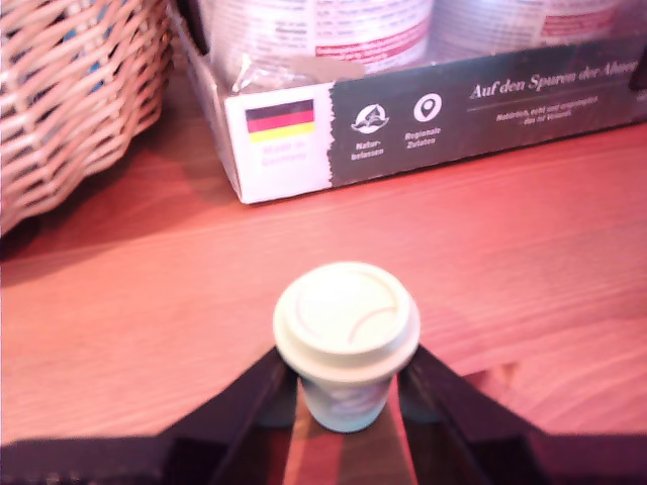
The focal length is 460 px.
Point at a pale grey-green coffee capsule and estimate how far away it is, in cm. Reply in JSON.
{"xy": [348, 323], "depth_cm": 9.7}
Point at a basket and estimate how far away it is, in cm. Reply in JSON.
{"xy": [72, 102], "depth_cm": 16.7}
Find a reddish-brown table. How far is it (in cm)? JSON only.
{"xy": [526, 231], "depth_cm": 19.3}
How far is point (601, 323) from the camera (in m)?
0.161
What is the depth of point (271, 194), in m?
0.199
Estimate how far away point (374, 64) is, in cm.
17.4
